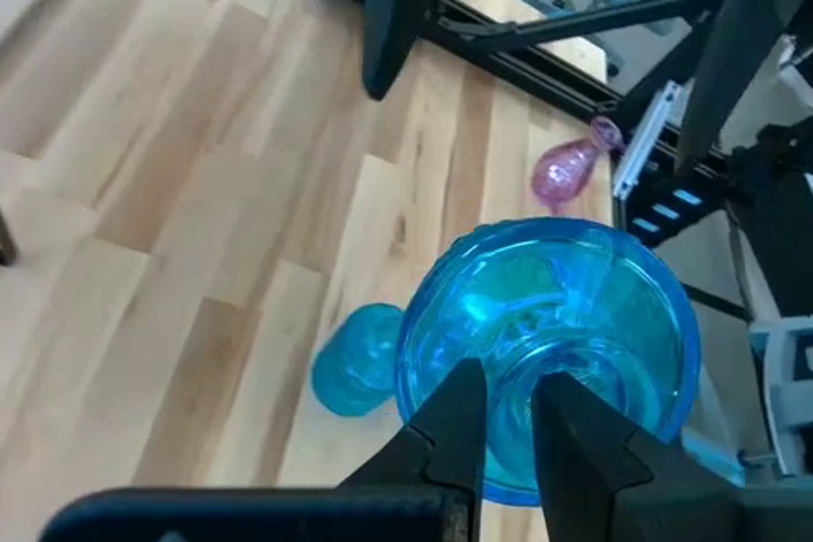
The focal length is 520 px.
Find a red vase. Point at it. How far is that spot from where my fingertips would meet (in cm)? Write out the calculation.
Where the fingertips would meet: pixel (513, 386), depth ≈ 11.0 cm
Red vase: pixel (563, 170), depth ≈ 56.4 cm
Forward = object depth − fingertip depth = 56.4 − 11.0 = 45.4 cm
Right of the fingertips ≈ 9.7 cm
Down from the fingertips ≈ -15.4 cm
Straight-line distance = √(forward² + right² + down²) = √(45.4² + 9.7² + (-15.4)²) = 48.9 cm
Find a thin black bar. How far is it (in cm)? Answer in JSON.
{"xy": [0, 255], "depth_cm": 33.8}
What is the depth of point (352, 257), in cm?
46.4
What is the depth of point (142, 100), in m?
0.428
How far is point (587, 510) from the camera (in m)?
0.071
